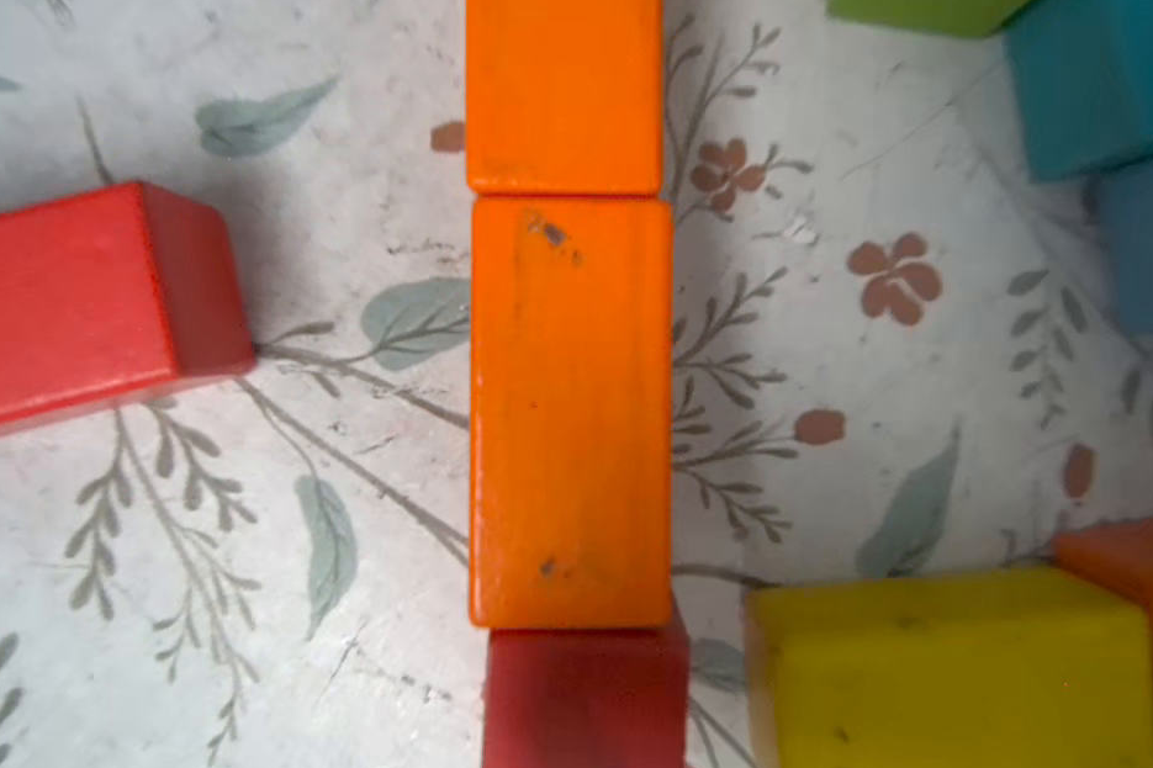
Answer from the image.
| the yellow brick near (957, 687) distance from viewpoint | 124 millimeters. |
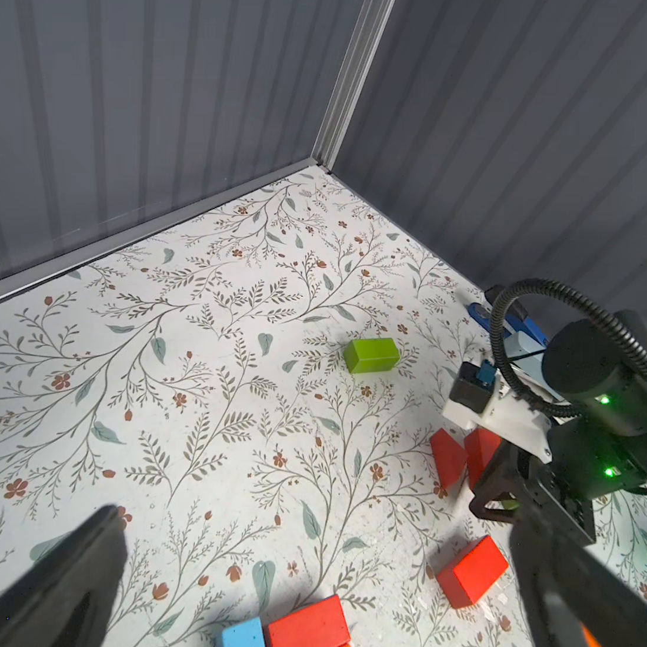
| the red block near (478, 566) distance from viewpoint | 359 millimeters. |
